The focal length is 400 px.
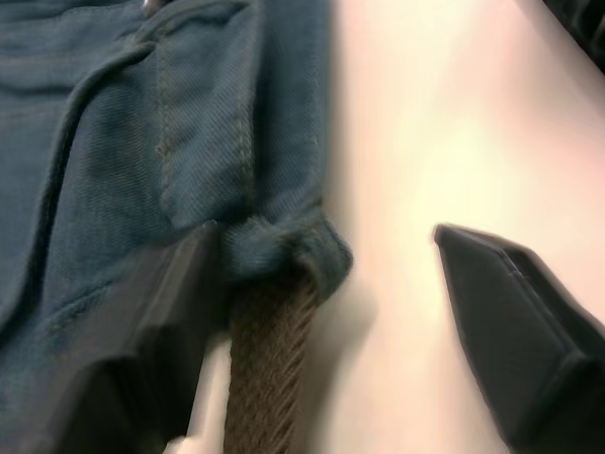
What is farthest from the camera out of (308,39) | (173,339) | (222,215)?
(308,39)

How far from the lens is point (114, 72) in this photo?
0.455ft

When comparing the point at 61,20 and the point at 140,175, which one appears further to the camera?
the point at 61,20

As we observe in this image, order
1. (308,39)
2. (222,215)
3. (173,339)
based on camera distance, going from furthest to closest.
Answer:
1. (308,39)
2. (222,215)
3. (173,339)

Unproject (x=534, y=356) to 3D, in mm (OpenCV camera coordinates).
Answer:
(38, 21, 63)

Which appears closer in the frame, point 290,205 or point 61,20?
point 290,205

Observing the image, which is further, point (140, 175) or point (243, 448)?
point (140, 175)

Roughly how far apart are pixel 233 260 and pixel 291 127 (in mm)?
48

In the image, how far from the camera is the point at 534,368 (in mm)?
63

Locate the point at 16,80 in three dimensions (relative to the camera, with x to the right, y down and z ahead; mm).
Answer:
(-118, -61, 163)

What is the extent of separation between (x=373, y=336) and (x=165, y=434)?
0.062 meters

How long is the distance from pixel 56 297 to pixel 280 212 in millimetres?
62

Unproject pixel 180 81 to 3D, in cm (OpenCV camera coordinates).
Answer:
(-3.9, -4.7, 12.8)

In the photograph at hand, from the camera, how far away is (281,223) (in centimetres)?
9.6

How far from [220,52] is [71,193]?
0.208ft

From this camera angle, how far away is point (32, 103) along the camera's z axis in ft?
0.509

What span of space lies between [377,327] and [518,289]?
48mm

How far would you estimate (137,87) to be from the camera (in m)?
0.134

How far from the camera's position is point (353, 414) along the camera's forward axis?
0.331ft

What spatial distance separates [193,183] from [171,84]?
4.6 centimetres

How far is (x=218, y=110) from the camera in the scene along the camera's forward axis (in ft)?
0.368

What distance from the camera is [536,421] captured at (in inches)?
2.46

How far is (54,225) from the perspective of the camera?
0.113 metres
